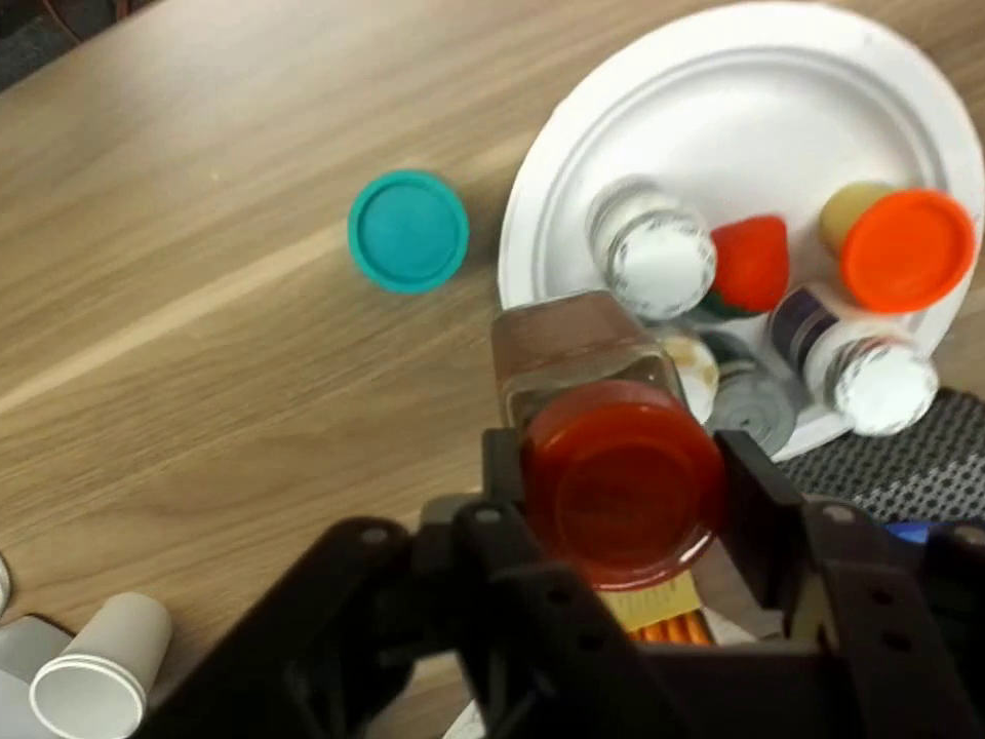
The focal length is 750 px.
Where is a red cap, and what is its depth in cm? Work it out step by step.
Pixel: (622, 455)
Endpoints: (553, 400), (686, 564)
Apparent size = sqrt((686 - 553)**2 + (564 - 400)**2) = 211 px
True size ~ 4.4 cm
Distance = focal length * true size / apparent size = 750 * 4.4 / 211 = 15.6 cm
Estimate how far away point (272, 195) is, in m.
0.363
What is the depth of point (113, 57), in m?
0.340
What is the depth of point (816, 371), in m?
0.321
